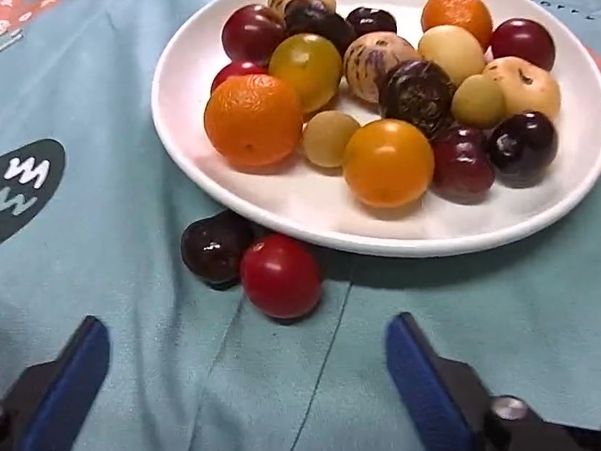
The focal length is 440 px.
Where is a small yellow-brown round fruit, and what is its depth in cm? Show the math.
Position in the image: (328, 133)
Edges: (314, 164), (340, 111)
Size in pixels = sqrt((340 - 314)**2 + (164 - 111)**2) = 59 px
Physical size ~ 2.7 cm
Distance = focal length * physical size / size in pixels = 440 * 2.7 / 59 = 20.1 cm
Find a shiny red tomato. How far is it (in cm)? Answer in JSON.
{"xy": [253, 33], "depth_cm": 24.1}
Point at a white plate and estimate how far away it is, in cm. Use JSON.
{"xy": [309, 204], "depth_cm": 19.6}
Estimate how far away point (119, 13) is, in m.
0.376
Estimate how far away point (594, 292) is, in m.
0.146
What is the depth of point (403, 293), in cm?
16.8
